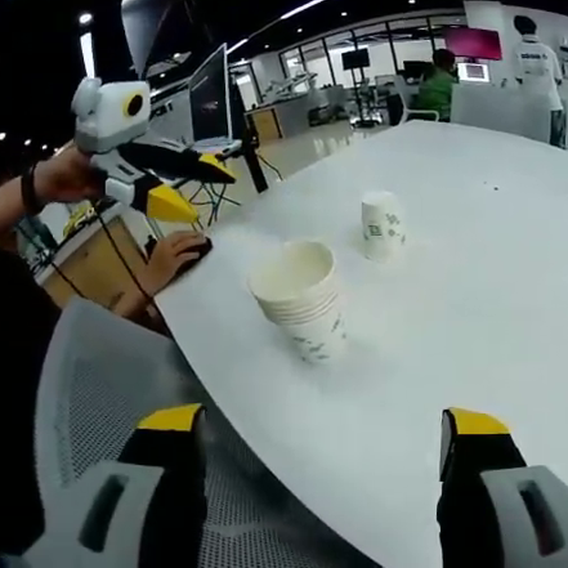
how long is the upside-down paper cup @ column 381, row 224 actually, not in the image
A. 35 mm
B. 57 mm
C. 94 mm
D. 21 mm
C. 94 mm
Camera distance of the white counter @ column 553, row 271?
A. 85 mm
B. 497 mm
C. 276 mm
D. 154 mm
C. 276 mm
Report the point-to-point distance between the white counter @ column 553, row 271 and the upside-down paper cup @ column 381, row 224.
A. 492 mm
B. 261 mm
B. 261 mm
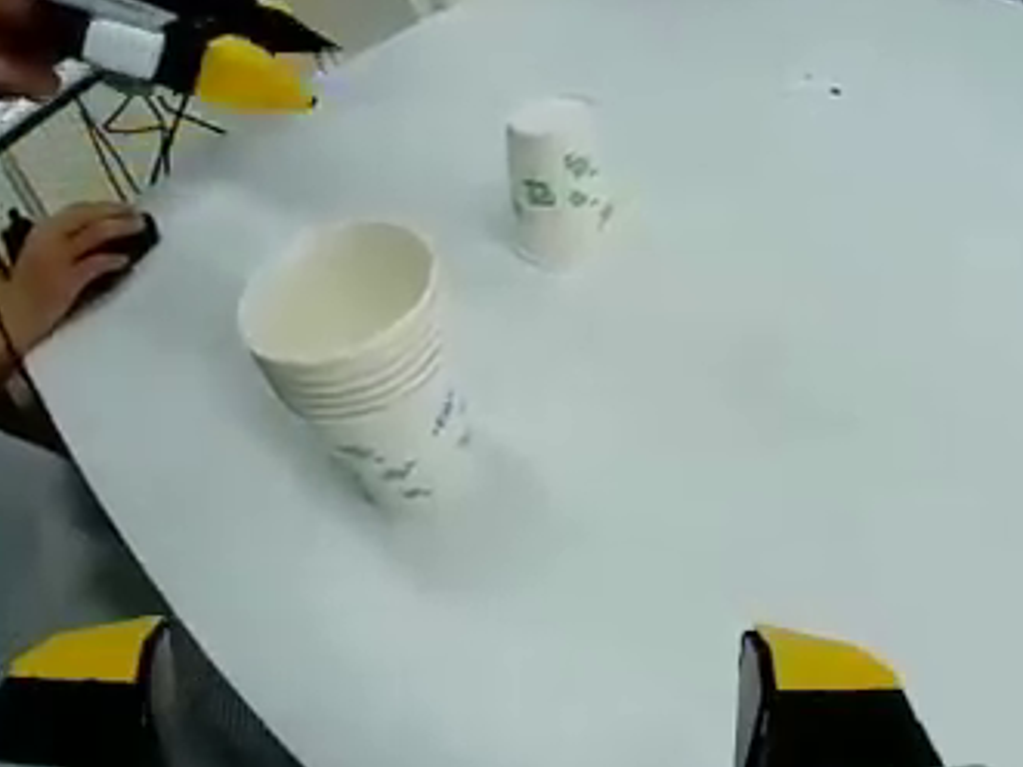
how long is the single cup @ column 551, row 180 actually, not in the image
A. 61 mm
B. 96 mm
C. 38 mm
B. 96 mm
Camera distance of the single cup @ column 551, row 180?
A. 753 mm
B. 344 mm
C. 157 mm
B. 344 mm
